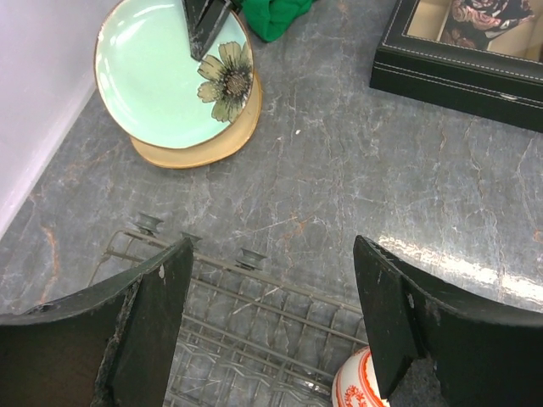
To reach the pale green plate @ column 172, row 101, the green cloth @ column 270, row 17 would have to move horizontally in the image, toward the left.
Best lateral move for the gripper to clear the red-and-white patterned bowl @ column 355, row 389: left.
The vertical direction in the picture that takes the black compartmented tray @ column 464, row 55 to the red-and-white patterned bowl @ column 355, row 389 is down.
Side of the gripper the black compartmented tray @ column 464, row 55 is on (as seen in the image): right
In image terms, the vertical direction the red-and-white patterned bowl @ column 355, row 389 must move to reach the green cloth @ column 270, row 17 is up.
toward the red-and-white patterned bowl @ column 355, row 389, the camera-relative depth direction for the green cloth @ column 270, row 17: closer
